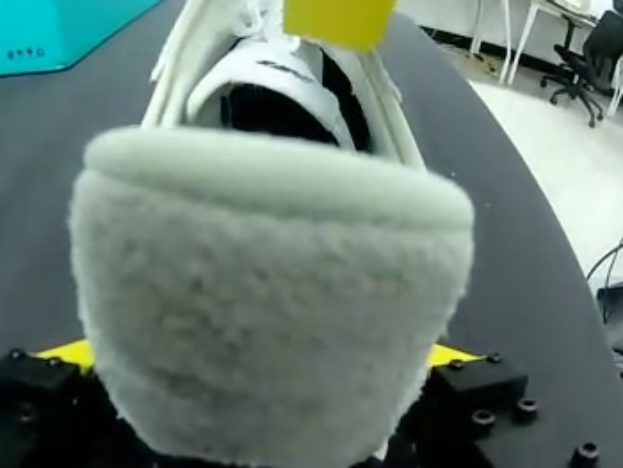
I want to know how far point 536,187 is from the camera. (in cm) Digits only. 24.2
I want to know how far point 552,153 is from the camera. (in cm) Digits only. 183.0
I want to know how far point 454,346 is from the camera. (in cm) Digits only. 14.7
